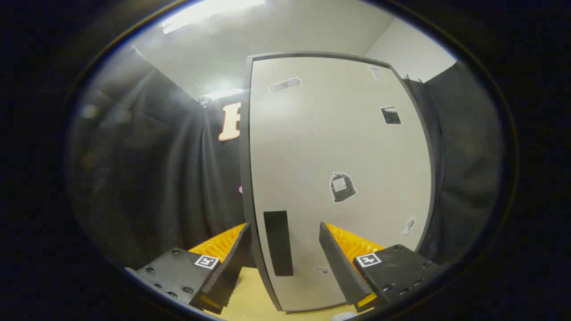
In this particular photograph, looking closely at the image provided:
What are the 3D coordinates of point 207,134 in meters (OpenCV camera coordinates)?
(-0.546, -0.240, 0.846)

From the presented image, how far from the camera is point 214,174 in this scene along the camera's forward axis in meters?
0.804

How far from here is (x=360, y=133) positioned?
20.0cm

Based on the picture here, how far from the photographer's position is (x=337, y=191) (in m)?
0.190

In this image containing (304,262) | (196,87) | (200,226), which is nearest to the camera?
(304,262)

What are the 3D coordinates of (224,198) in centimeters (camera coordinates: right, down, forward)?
(-38.4, 21.9, 78.6)

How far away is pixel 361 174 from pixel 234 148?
0.756m

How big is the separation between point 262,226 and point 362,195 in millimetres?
150

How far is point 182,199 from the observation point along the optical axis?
658mm

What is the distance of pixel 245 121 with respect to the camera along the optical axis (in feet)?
0.686

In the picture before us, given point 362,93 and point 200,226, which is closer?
point 362,93

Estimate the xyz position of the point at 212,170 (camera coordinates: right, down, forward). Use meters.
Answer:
(-0.471, 0.026, 0.807)

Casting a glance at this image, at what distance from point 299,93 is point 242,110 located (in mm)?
99

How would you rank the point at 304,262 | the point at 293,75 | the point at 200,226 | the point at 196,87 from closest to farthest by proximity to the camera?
the point at 304,262
the point at 293,75
the point at 200,226
the point at 196,87

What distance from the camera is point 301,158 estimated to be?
0.199 meters

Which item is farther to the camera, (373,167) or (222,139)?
(222,139)

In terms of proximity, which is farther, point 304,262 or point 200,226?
point 200,226

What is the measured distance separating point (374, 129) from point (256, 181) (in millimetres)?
205

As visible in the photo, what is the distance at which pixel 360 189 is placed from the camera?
189 millimetres

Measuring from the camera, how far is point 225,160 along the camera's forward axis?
0.807 meters

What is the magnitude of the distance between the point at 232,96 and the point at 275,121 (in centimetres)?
89.3

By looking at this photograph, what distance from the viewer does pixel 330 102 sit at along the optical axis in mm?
210

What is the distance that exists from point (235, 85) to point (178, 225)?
112.9 centimetres
